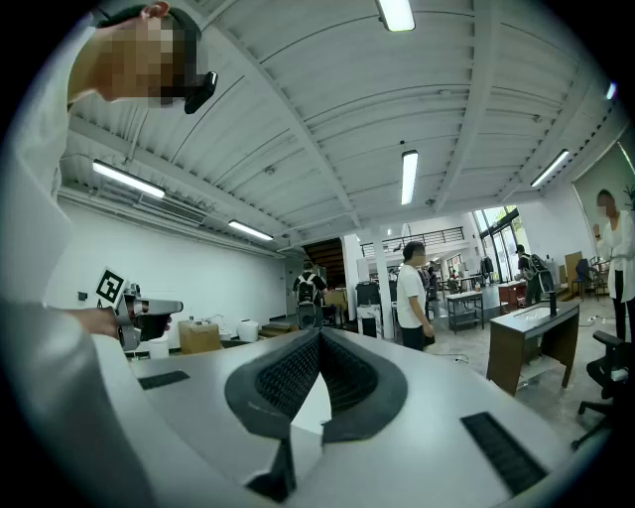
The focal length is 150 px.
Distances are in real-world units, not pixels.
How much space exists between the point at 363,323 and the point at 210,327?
2.999 m

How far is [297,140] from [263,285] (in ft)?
14.036

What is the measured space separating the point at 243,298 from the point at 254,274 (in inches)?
32.92

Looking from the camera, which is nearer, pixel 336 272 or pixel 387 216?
pixel 387 216

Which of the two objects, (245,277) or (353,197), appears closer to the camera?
(353,197)

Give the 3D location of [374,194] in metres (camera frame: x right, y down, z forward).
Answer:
(1.052, -1.160, 2.687)

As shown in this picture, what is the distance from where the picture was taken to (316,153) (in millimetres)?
1533

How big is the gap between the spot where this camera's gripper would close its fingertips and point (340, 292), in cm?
370.6

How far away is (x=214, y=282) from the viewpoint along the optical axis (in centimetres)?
318.9

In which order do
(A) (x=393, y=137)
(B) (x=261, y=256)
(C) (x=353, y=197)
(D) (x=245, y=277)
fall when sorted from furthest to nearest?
(B) (x=261, y=256) → (D) (x=245, y=277) → (C) (x=353, y=197) → (A) (x=393, y=137)

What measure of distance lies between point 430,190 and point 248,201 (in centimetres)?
356.6

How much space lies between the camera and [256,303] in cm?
430.1

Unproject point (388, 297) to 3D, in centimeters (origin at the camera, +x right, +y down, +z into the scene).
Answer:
(152.5, 94.8, 310.7)

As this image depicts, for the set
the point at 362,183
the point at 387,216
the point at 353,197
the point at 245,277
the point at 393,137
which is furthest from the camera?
the point at 245,277

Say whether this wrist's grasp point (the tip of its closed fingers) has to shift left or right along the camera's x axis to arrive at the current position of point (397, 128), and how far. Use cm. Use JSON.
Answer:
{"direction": "right", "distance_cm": 91.0}

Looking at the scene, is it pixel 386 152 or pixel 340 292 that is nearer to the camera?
pixel 386 152

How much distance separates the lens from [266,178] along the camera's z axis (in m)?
2.080

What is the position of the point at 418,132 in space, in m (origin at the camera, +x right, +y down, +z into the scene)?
(1.199, -1.499, 1.325)

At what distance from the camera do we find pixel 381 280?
3258 mm

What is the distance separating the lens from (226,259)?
3.608m

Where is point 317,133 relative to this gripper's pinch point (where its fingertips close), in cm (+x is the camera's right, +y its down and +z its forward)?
(-1.8, -144.5, 133.1)

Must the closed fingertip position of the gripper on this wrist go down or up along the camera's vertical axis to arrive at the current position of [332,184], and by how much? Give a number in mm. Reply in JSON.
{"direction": "up", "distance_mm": 1106}

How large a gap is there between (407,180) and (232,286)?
4.442 meters

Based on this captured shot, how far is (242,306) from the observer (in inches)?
149.96

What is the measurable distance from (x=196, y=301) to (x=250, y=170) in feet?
9.602

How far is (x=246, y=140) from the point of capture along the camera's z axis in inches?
55.10

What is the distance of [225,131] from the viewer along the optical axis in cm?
121.7
